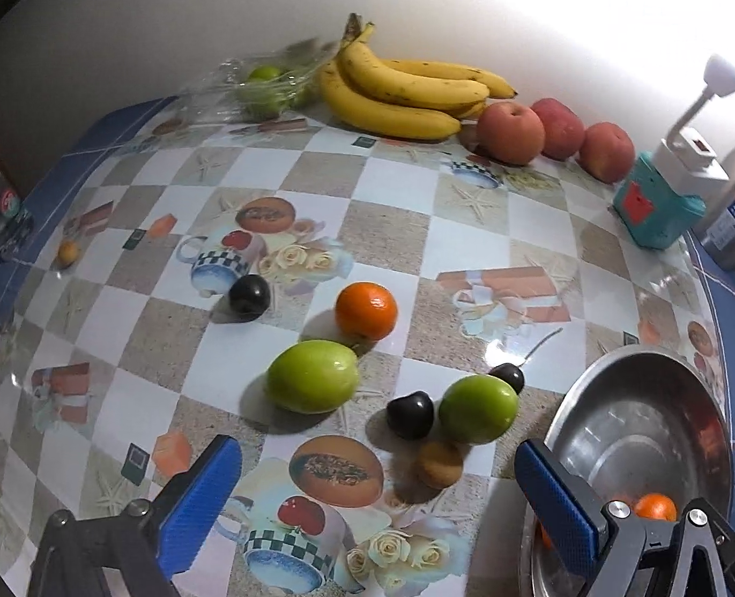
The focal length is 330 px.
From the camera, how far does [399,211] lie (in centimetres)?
26.1

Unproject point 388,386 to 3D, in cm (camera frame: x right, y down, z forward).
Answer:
(1.2, 5.2, 19.0)

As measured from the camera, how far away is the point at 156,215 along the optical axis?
0.881 feet

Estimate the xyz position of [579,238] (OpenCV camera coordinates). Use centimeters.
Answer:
(19.6, -6.2, 25.9)

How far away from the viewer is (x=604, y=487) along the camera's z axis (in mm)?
151

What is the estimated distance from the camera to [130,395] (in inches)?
7.10

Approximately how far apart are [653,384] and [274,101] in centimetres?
46.4

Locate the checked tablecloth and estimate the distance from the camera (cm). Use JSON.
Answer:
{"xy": [396, 222], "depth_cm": 25.5}

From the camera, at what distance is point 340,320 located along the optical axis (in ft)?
0.611

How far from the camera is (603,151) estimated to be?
292 millimetres

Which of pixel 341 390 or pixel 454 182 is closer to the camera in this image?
pixel 341 390

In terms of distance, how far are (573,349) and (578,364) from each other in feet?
0.039

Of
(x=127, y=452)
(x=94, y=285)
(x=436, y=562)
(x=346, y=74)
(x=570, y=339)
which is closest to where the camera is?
(x=436, y=562)

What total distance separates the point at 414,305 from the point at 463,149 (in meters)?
0.208

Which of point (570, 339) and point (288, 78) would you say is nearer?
point (570, 339)

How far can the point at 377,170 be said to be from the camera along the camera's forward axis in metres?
0.288

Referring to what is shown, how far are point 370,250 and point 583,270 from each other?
0.599ft

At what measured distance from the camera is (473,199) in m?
0.274
